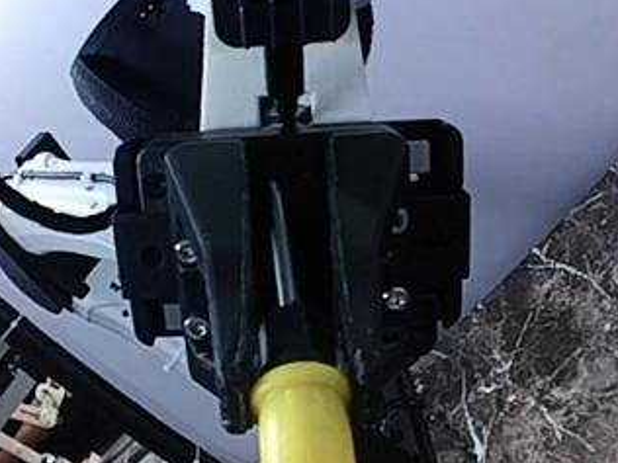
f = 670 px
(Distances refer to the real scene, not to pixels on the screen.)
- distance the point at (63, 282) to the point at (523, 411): 0.39 m
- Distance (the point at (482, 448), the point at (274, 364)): 0.48 m
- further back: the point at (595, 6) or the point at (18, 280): the point at (595, 6)
